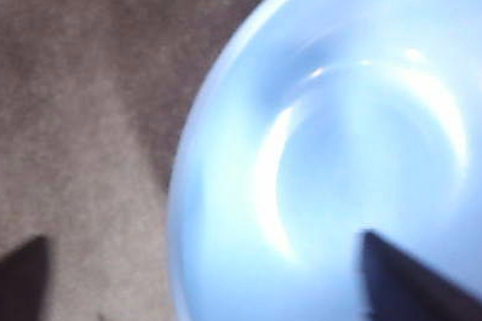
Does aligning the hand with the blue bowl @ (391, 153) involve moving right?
Yes.
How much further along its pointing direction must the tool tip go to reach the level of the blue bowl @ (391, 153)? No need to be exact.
5 centimeters.
